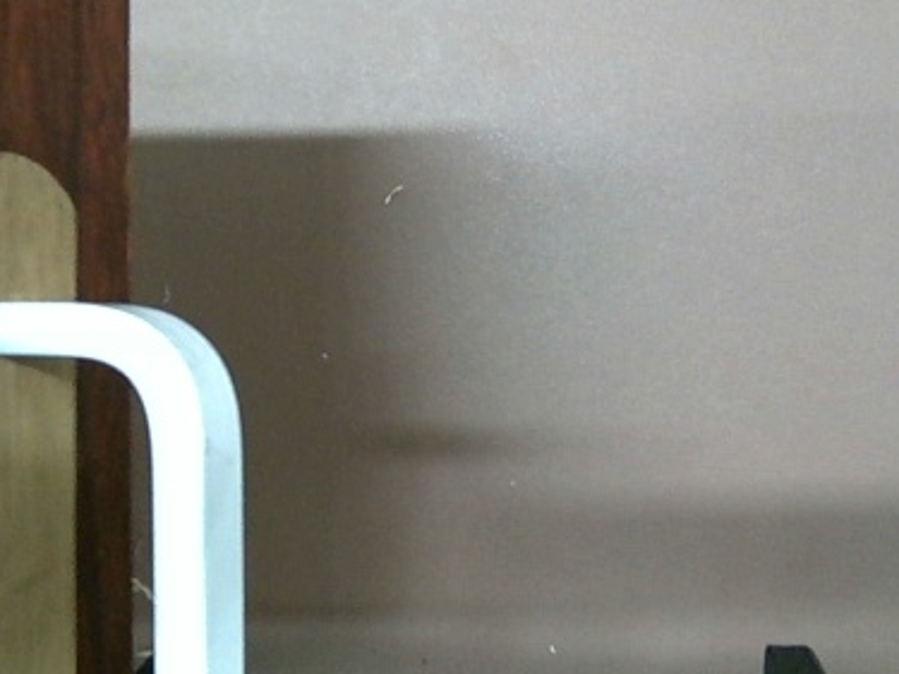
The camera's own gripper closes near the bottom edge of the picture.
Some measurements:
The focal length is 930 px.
- Whether the white handle is to the gripper's right.
- No.
